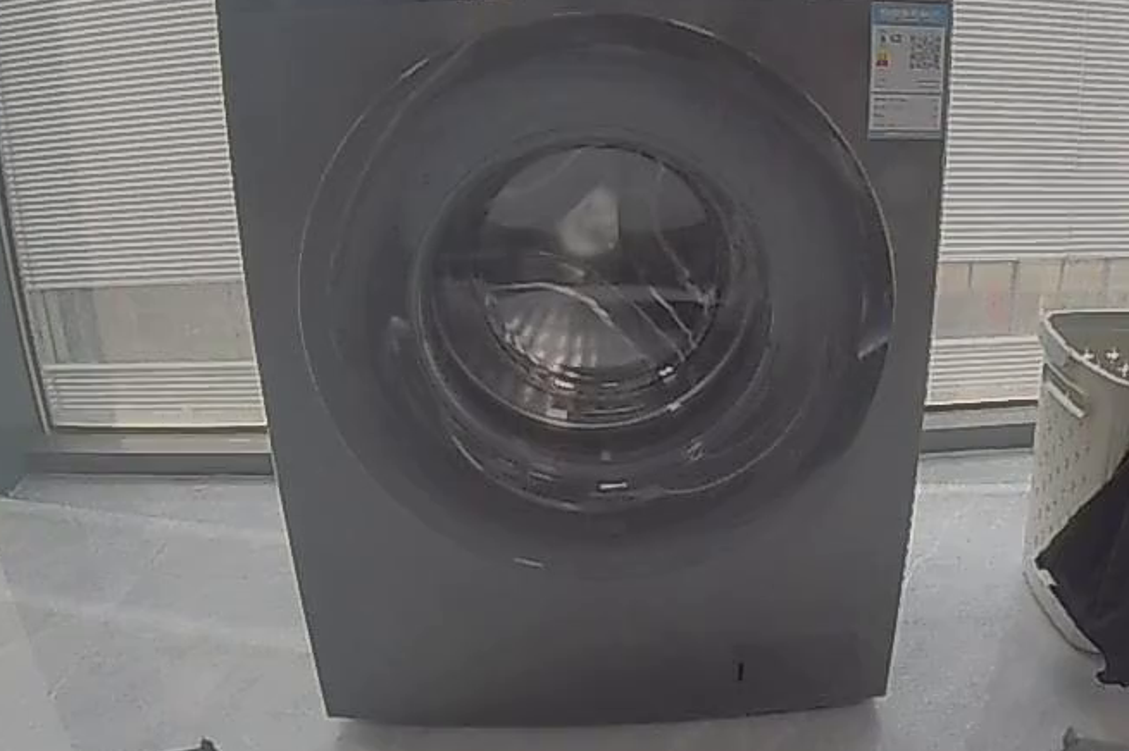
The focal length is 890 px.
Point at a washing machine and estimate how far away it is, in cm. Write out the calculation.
Location: (581, 119)
Edge pixels: (249, 285), (933, 278)
Apparent size = √((933 - 249)² + (285 - 278)²) = 684 px
Actual size ≈ 57.1 cm
Distance = focal length × actual size / apparent size = 890 × 57.1 / 684 = 74.3 cm
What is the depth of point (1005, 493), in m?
1.30
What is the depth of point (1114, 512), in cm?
82.4
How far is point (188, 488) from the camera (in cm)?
136.4
